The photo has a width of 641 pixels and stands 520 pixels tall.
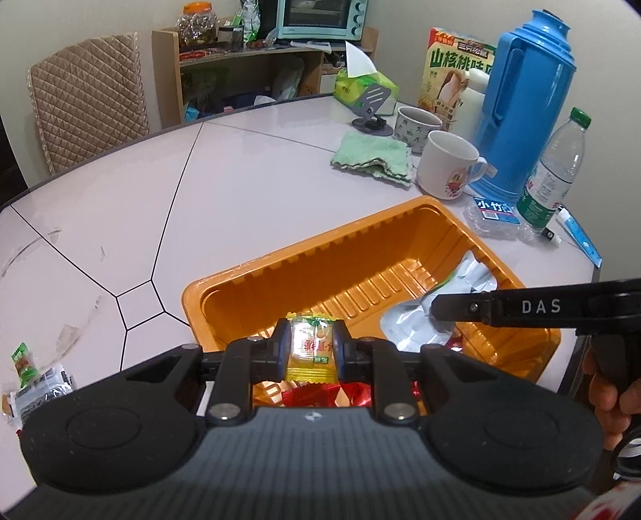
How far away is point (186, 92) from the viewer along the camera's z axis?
109.0 centimetres

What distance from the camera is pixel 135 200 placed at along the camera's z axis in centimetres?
36.4

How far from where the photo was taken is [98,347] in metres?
0.22

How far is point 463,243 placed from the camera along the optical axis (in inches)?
11.14

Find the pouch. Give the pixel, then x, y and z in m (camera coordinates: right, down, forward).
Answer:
[416, 320], at (0.075, 0.049, 0.203)

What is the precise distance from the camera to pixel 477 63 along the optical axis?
0.46m

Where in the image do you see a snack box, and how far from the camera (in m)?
(452,68), 0.496 m

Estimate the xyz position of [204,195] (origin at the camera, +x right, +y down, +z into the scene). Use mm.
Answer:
(-146, -78, 383)

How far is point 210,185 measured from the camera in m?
0.40

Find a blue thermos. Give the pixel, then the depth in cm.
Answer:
[529, 104], 32.2 cm

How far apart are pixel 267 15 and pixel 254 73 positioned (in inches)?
14.81

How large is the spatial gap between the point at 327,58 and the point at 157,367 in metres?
1.34

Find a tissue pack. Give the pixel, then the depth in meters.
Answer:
(363, 86), 0.566 meters

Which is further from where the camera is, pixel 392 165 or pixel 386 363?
pixel 392 165

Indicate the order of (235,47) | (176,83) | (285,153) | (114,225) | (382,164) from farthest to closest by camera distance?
(235,47) > (176,83) > (285,153) > (382,164) > (114,225)

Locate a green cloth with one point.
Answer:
(372, 157)

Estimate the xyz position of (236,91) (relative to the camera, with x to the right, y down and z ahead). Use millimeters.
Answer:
(-369, -786, 1272)

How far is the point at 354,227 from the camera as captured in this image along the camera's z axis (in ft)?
0.88

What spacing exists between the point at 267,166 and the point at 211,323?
0.986 feet

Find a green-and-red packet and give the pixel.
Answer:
(25,360)

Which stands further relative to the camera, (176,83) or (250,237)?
(176,83)

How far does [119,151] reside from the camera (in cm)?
45.0

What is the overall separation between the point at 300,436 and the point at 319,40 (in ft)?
4.52
